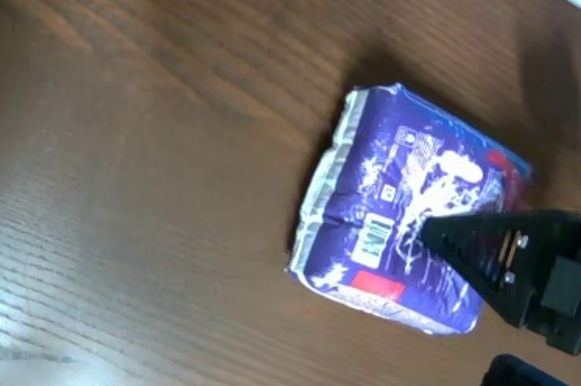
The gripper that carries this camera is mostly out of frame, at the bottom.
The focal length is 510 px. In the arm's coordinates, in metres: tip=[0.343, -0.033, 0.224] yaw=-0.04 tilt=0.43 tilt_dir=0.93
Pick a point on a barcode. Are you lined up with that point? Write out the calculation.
Barcode: pixel (376, 232)
Spot straight below the gripper: (137, 220)
Error right in the picture ~ 0.133 m
Error up in the picture ~ -0.003 m
Picture right, in the arm's axes = (cos(yaw), sin(yaw)) = (cos(-0.04), sin(-0.04)) = (0.999, -0.040)
Picture up, in the arm's axes = (-sin(yaw), cos(yaw)) = (0.040, 0.999)
Move = error right * picture right + error up * picture up = 0.133 * (0.999, -0.040) + (-0.003) * (0.040, 0.999) = (0.133, -0.008) m
Target = tip + move = (0.343, -0.033) + (0.133, -0.008) = (0.476, -0.041) m
Distance to move = sqrt(0.133**2 + (-0.008)**2) = 0.133 m
Lined up (within 0.02 m)? 0.133 >= 0.02, so no
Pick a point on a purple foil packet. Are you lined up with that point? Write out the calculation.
Purple foil packet: pixel (410, 167)
Spot straight below the gripper: (137, 220)
Error right in the picture ~ 0.154 m
Error up in the picture ~ 0.035 m
Picture right, in the arm's axes = (cos(yaw), sin(yaw)) = (cos(-0.04), sin(-0.04)) = (0.999, -0.040)
Picture up, in the arm's axes = (-sin(yaw), cos(yaw)) = (0.040, 0.999)
Move = error right * picture right + error up * picture up = 0.154 * (0.999, -0.040) + 0.035 * (0.040, 0.999) = (0.155, 0.029) m
Target = tip + move = (0.343, -0.033) + (0.155, 0.029) = (0.498, -0.004) m
Distance to move = sqrt(0.155**2 + 0.029**2) = 0.158 m
Lined up (within 0.02 m)? 0.158 >= 0.02, so no
